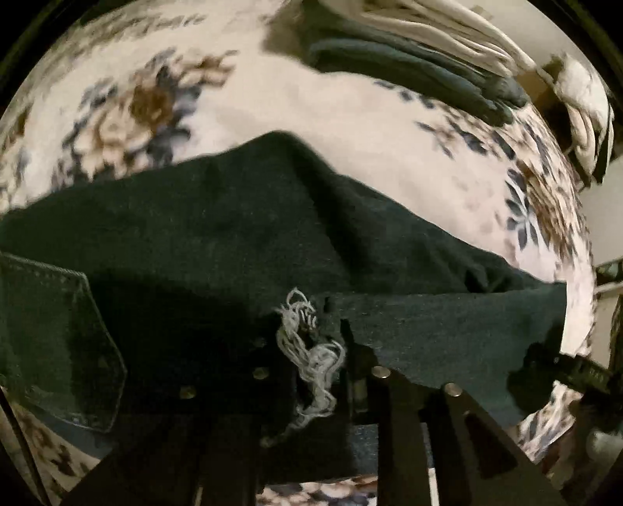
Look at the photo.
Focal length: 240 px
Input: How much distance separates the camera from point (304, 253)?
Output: 5.5 in
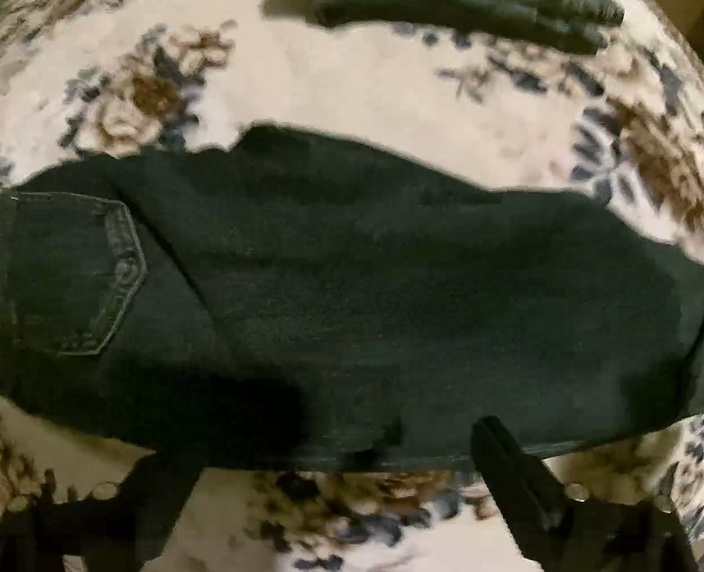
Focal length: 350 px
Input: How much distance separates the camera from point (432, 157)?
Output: 9.2 in
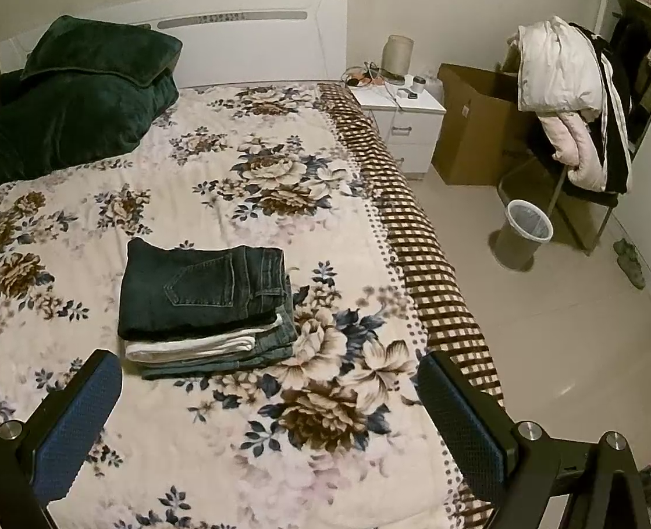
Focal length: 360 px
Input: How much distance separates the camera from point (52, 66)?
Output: 37.2 in
